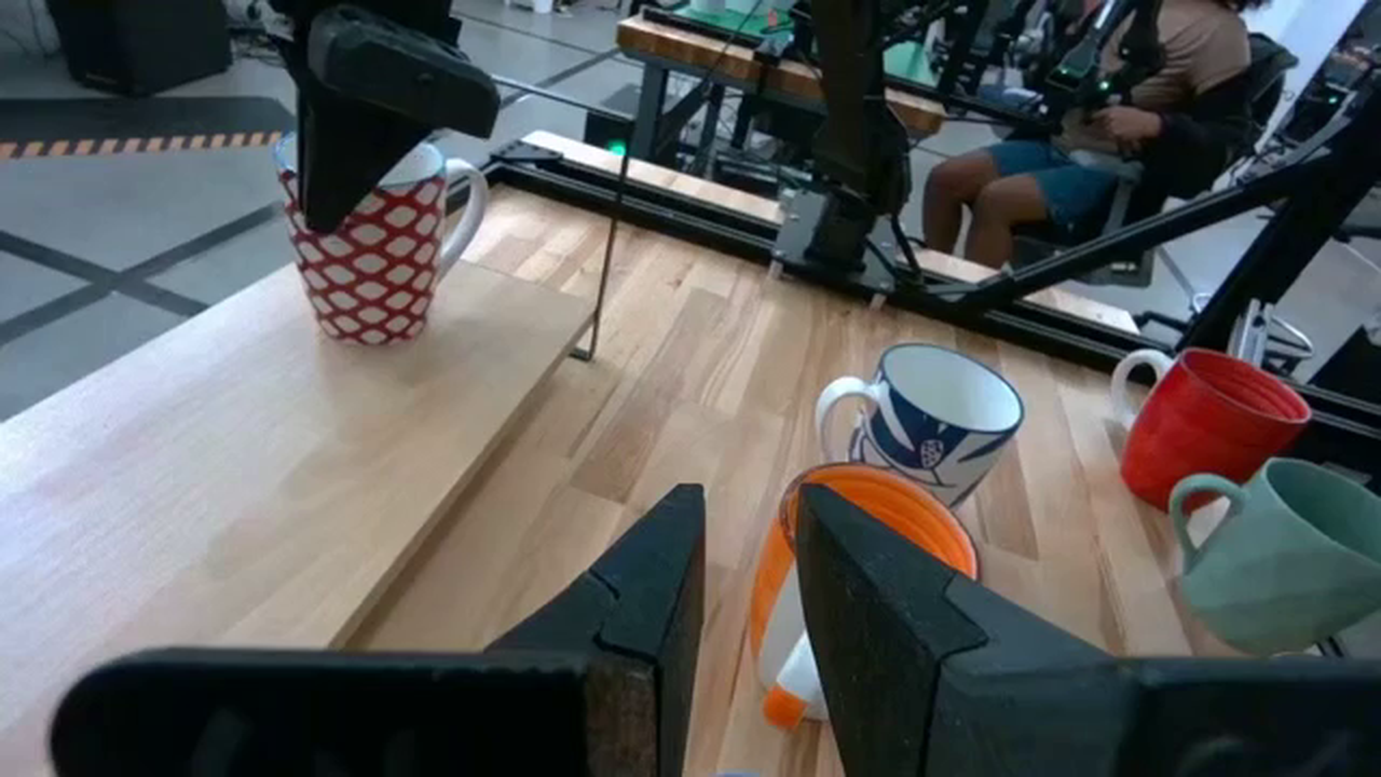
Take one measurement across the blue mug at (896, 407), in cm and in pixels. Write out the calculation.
Actual size: about 9.7 cm
Endpoints: (831, 383), (1001, 447)
Size in pixels = sqrt((1001 - 831)^2 + (447 - 383)^2) = 182 px
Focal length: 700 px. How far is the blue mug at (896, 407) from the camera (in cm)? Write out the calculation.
Depth = focal length * actual size / size in pixels = 700 * 9.7 / 182 = 37.3 cm
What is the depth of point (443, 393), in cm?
39.5
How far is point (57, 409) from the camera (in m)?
0.328
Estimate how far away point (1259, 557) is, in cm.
40.5
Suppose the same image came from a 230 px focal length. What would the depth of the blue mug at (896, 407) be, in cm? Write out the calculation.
Depth = focal length * actual size / size in pixels = 230 * 9.7 / 182 = 12.3 cm
